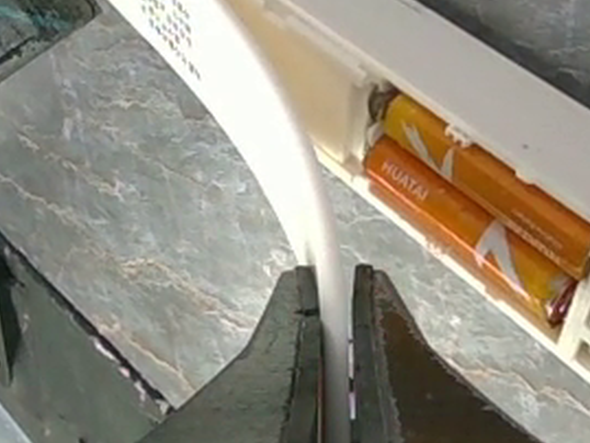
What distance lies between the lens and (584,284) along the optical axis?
0.134m

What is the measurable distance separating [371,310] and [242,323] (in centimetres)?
15.5

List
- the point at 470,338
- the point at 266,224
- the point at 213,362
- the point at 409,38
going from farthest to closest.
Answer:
the point at 213,362, the point at 266,224, the point at 470,338, the point at 409,38

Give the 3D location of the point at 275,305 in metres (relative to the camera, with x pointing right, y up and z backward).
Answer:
(-0.002, -0.011, -0.124)

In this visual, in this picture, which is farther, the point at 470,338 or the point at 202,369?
the point at 202,369

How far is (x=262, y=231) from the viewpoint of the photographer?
24.6cm

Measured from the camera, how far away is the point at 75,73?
30.1 centimetres

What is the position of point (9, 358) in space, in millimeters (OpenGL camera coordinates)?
(-129, -62, -443)

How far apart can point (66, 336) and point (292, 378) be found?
311 millimetres

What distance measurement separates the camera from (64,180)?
13.32 inches

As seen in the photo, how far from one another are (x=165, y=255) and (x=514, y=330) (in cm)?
13.9

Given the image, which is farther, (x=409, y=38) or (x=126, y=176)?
(x=126, y=176)

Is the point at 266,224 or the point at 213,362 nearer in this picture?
the point at 266,224

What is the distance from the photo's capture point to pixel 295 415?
0.088 metres

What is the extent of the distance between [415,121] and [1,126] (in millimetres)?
254

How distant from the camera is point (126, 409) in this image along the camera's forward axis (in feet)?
1.210

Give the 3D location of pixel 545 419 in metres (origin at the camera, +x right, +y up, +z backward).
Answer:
(0.050, -0.039, -0.188)

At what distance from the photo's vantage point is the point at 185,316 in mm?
300

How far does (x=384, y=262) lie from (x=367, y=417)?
0.124 meters

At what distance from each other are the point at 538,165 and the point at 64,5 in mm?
116

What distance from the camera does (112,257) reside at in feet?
1.083

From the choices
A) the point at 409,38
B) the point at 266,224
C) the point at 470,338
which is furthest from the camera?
the point at 266,224

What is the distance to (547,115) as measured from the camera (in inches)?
5.77
